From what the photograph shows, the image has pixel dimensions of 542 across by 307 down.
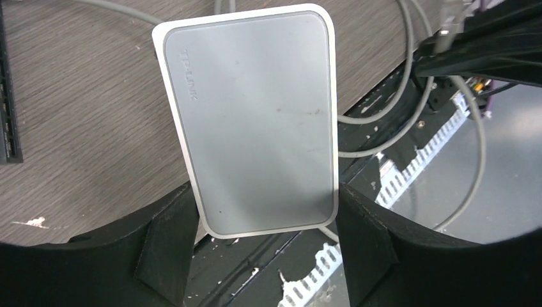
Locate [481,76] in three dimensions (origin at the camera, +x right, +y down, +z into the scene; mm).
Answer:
(125, -47, 161)

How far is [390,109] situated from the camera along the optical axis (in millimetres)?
354

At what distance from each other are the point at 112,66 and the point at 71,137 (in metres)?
0.069

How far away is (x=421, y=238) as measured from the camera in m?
0.071

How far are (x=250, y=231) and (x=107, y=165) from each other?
166 millimetres

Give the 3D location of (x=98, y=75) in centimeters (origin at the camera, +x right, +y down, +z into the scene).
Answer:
(-14.8, -6.9, 23.4)

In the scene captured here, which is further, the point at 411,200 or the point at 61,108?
the point at 411,200

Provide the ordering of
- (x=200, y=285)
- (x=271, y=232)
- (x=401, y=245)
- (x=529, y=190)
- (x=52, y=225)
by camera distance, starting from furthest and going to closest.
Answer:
(x=529, y=190) → (x=200, y=285) → (x=52, y=225) → (x=271, y=232) → (x=401, y=245)

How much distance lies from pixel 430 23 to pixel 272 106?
0.393 m

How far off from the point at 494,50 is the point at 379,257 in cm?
12.0

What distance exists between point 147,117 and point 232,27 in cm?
17.1

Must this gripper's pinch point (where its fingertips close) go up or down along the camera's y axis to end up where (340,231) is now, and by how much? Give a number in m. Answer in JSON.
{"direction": "down", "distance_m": 0.018}

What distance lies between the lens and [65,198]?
22.2 cm

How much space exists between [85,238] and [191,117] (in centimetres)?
6.0

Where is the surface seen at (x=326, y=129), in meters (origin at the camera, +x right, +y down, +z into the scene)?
(0.025, -0.011, 0.123)

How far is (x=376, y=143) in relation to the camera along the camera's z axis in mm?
345

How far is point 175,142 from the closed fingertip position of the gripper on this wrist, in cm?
14.0

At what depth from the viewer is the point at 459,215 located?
397 mm

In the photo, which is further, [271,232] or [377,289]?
[271,232]

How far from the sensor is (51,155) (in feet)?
0.722

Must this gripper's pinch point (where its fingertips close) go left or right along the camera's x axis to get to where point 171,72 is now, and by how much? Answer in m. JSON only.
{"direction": "left", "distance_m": 0.037}

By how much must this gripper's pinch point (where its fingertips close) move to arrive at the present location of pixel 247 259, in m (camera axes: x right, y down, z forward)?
(-0.021, 0.087, 0.128)

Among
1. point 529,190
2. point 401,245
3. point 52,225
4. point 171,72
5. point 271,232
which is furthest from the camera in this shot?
point 529,190

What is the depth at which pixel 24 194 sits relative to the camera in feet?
0.698

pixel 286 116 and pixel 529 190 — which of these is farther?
pixel 529 190

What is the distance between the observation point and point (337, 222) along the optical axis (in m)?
0.136

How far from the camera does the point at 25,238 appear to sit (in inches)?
8.35
